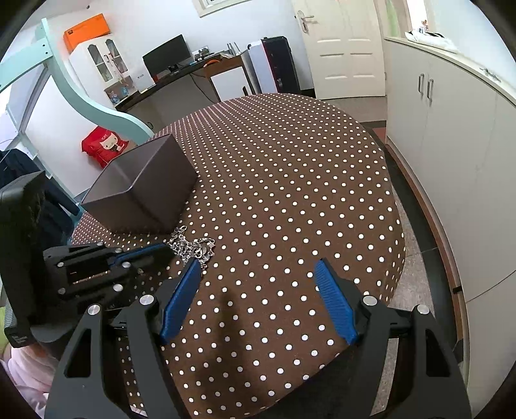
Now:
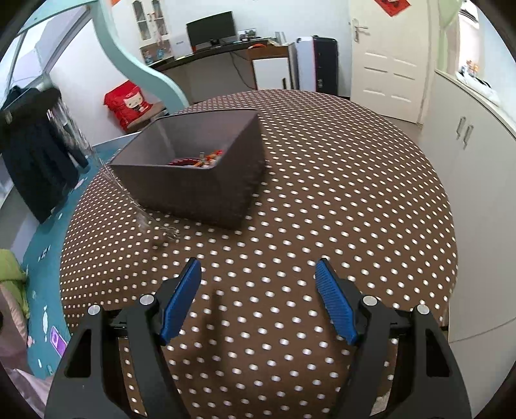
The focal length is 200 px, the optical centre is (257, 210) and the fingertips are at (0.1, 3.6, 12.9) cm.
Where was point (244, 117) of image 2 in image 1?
[159, 144]
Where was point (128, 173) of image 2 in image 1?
[95, 207]
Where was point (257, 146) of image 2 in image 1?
[183, 162]
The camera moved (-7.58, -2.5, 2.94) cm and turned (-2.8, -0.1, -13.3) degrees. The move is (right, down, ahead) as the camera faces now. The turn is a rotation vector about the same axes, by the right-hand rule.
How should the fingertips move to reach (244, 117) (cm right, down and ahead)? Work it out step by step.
Same point in image 1: (159, 144)
Lens distortion: too large to triangulate
Depth by eye ≈ 18.1 cm
Right of the camera ≈ -1.3 cm
Down from the camera ≈ -9.1 cm
From the fingertips = (right, down, depth) - fingertips = (-1.3, -9.1, 18.1) - (0.1, 3.6, 12.9) = (-1.4, -12.7, 5.2) cm
Between the fingers? no
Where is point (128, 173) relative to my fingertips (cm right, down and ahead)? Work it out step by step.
Same point in image 1: (95, 207)
Lens distortion: too large to triangulate
Depth by eye ≈ 15.8 cm
Right of the camera ≈ -12.3 cm
Down from the camera ≈ -3.5 cm
From the fingertips = (right, down, depth) - fingertips = (-12.3, -3.5, 15.8) - (0.1, 3.6, 12.9) = (-12.4, -7.1, 2.9) cm
Between the fingers? no
